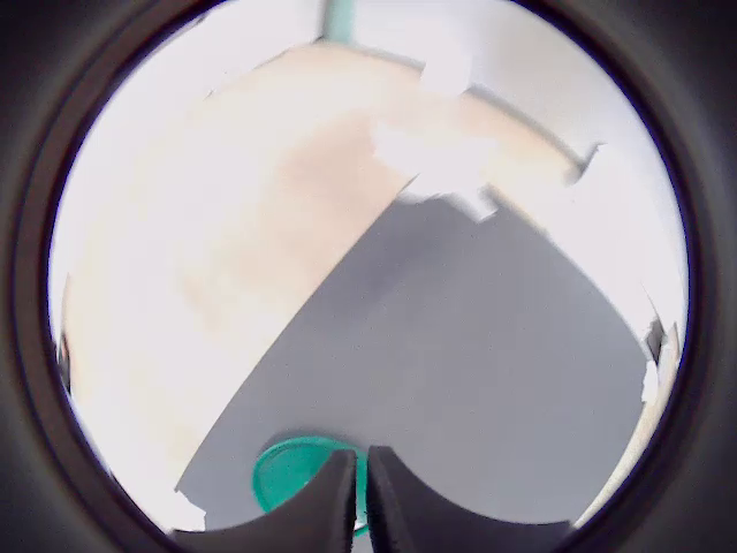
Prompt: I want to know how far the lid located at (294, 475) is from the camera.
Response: I'd estimate 16.1cm.

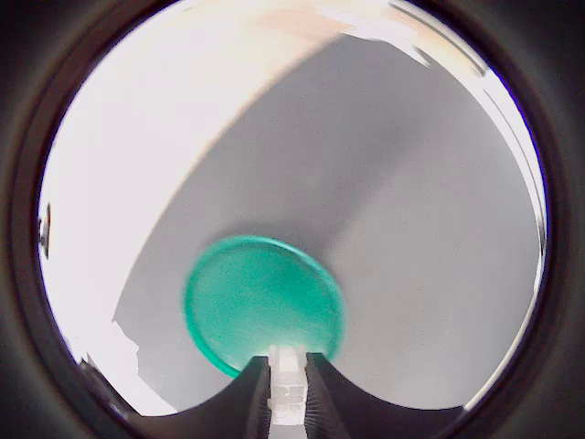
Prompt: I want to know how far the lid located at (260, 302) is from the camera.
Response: I'd estimate 12.6cm.

